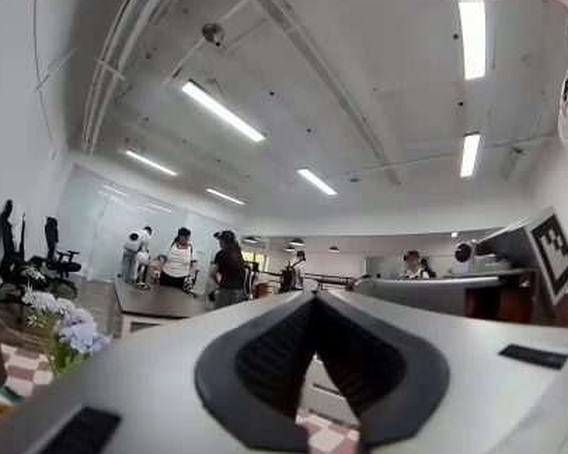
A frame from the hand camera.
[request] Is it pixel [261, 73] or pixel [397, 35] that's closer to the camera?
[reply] Pixel [397, 35].
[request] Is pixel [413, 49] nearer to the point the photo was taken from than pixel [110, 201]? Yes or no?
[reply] Yes.
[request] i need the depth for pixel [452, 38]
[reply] 116 cm.
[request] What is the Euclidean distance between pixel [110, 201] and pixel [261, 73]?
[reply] 408 cm.
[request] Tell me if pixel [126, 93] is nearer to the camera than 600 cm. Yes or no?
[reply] Yes.
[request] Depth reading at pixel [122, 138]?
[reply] 399 cm.
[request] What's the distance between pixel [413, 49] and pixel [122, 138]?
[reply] 562 cm.
